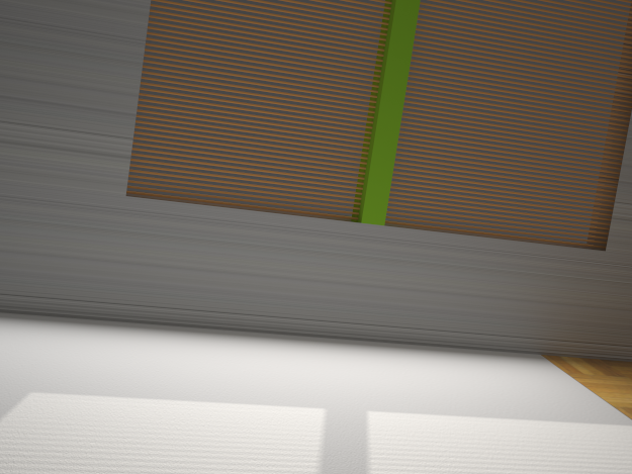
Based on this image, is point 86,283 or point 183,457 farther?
point 86,283

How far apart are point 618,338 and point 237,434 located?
2875mm

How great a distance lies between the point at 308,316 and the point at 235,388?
1.04m

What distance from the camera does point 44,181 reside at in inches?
179

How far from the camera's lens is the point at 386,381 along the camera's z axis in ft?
14.5

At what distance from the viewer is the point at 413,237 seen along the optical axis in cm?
501

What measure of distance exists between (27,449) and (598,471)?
7.23 ft

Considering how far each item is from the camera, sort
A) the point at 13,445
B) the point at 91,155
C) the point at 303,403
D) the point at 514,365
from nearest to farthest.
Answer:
the point at 13,445
the point at 303,403
the point at 91,155
the point at 514,365

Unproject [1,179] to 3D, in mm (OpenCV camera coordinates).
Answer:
(-1557, -289, 4495)

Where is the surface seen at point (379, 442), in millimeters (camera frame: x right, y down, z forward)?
(258, 823, 3633)

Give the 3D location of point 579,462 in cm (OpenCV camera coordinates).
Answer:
(110, 93, 372)

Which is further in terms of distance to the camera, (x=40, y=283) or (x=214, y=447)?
(x=40, y=283)

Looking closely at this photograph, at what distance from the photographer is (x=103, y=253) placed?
4670 mm

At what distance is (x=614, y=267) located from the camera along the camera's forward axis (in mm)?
5320

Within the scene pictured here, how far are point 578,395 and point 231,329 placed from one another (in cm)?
187

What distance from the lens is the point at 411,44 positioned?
479 cm

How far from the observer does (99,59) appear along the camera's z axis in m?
4.48

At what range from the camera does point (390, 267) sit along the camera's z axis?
5.02 m

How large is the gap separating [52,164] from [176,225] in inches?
27.3

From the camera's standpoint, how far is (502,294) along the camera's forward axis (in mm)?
5197

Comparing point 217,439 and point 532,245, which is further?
point 532,245

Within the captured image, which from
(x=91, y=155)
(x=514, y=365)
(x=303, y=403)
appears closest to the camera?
(x=303, y=403)

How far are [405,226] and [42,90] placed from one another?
214cm
